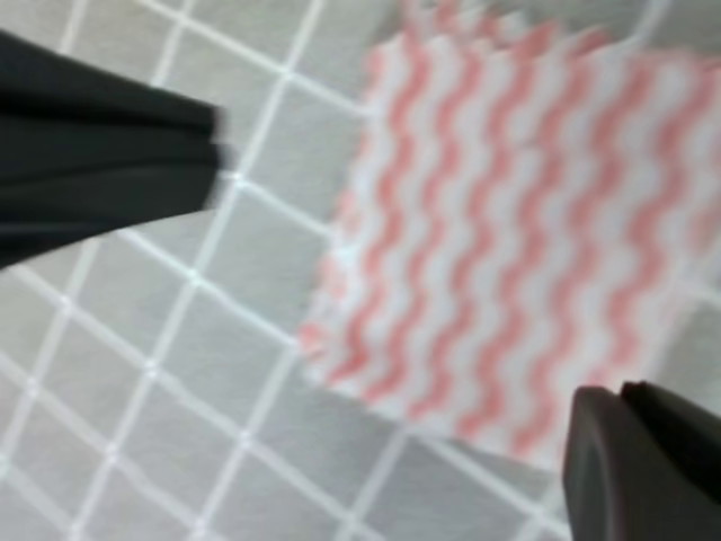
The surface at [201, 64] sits 23.6 cm from the camera.
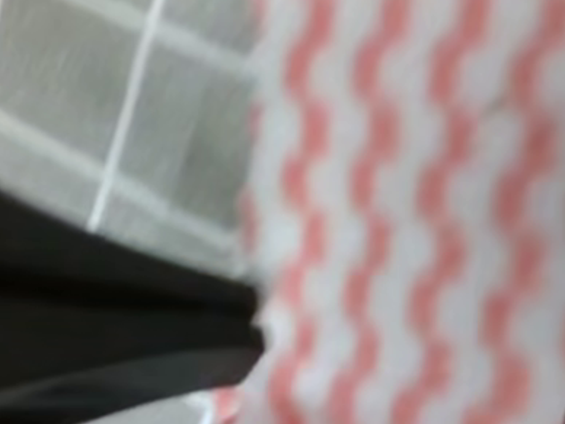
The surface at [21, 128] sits 22.7 cm from the camera.
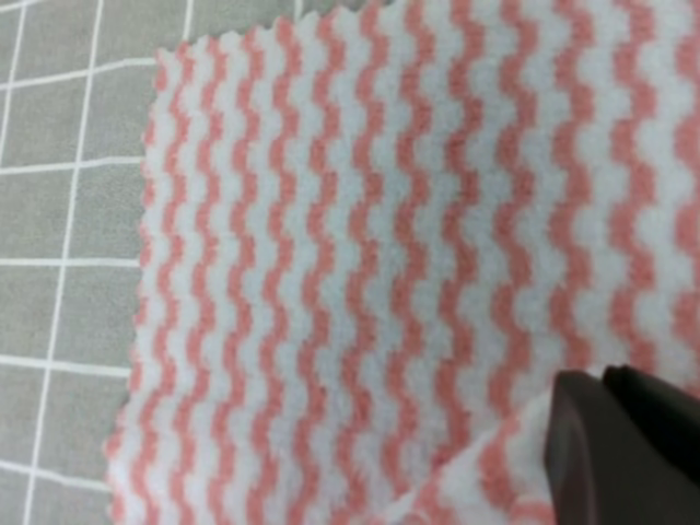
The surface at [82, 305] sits 24.5 cm from the camera.
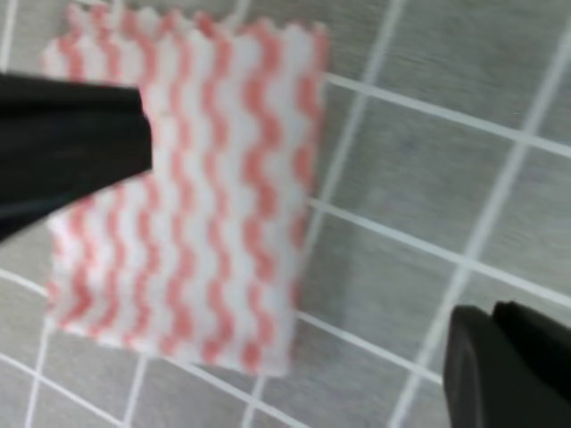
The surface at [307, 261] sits 18.2 cm from the camera.
